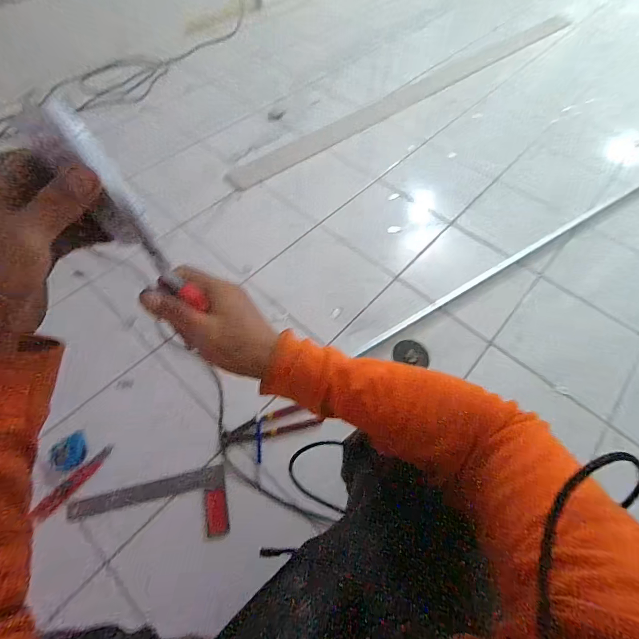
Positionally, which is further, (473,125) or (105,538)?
(473,125)

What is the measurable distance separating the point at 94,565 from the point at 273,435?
14.90 inches

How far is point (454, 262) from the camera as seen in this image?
1.00m

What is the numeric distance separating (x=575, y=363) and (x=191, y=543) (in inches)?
35.85

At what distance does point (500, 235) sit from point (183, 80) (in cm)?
145.1

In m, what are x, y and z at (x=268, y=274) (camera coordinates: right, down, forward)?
(-0.143, -0.127, 0.961)

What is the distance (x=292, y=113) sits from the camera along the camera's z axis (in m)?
1.32

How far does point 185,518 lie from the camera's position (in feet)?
2.15

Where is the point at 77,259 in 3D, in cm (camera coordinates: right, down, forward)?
(-64.2, -15.9, 90.7)

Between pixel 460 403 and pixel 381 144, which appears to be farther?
pixel 381 144

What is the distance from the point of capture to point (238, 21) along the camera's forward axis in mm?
1632

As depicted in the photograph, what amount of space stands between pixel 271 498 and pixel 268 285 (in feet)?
1.70

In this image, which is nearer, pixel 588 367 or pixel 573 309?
pixel 588 367

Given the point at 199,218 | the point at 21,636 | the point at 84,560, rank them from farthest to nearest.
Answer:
the point at 199,218 → the point at 84,560 → the point at 21,636

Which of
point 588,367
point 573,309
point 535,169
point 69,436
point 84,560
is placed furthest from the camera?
point 535,169

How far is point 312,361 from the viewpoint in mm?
307

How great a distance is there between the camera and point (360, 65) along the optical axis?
146.4 cm

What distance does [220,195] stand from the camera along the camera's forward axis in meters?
1.28

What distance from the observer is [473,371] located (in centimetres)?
86.0

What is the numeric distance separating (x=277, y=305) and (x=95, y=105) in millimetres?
1142

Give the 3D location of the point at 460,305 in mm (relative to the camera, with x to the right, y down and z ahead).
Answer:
(381, -38, 925)

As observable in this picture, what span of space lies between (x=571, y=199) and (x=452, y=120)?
523mm

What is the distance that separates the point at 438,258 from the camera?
1.01 metres
